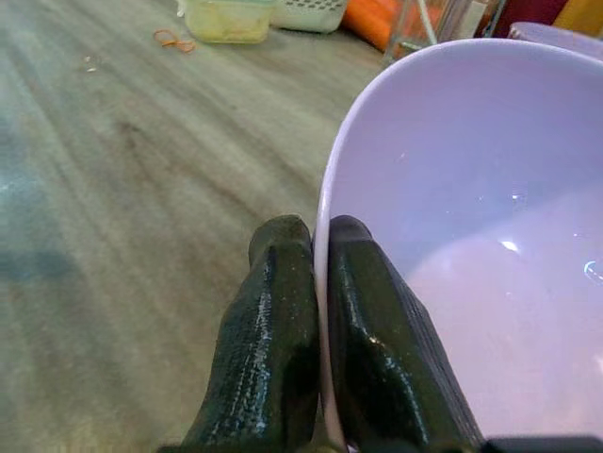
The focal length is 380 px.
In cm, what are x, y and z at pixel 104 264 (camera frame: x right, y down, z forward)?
(-8.0, 1.9, 15.6)

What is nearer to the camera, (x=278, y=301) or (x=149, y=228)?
(x=278, y=301)

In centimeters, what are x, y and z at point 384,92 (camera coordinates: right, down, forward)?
(2.0, -3.0, 9.2)

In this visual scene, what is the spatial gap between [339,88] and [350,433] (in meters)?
0.321

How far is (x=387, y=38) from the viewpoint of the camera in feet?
1.440

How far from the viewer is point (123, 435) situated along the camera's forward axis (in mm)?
112

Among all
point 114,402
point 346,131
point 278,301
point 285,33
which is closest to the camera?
point 278,301

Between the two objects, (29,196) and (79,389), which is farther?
(29,196)

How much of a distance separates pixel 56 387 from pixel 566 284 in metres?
0.174

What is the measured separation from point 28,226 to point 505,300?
19.2 centimetres

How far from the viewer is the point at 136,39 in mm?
349

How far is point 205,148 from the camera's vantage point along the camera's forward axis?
23.3 cm

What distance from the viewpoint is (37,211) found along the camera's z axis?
0.171 m

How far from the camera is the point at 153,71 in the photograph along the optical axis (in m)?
0.305

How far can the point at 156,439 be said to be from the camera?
0.370ft

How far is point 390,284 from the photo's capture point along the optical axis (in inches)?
2.60

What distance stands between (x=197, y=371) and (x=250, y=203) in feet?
0.308

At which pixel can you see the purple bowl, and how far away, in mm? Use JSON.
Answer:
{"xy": [489, 245], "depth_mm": 140}
